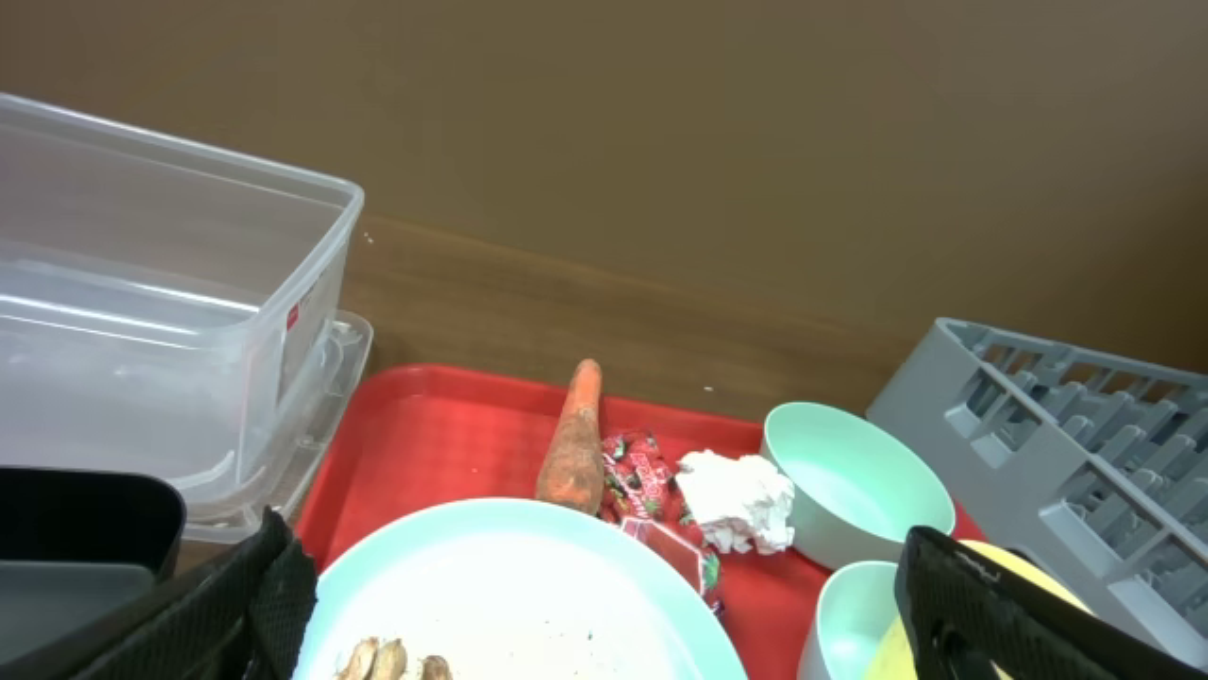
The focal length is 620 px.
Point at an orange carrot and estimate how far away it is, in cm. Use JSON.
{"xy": [572, 469], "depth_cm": 31.6}
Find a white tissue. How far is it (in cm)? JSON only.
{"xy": [737, 490], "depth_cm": 33.1}
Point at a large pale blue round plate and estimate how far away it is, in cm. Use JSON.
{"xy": [510, 584], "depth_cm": 27.7}
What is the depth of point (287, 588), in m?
0.09
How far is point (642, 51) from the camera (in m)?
0.52
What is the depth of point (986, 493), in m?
0.41
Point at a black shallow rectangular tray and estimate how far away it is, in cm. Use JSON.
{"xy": [89, 522], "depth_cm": 23.3}
